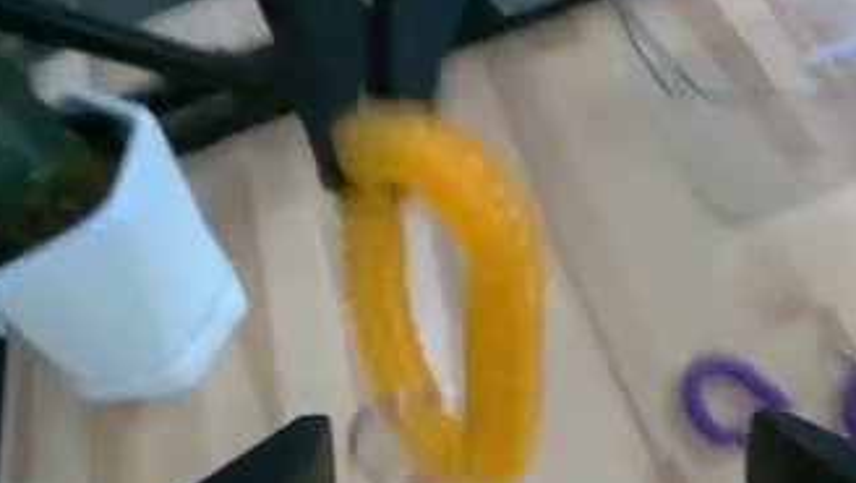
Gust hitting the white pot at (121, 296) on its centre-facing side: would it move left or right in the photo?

left

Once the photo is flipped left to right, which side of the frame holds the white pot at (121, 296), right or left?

right

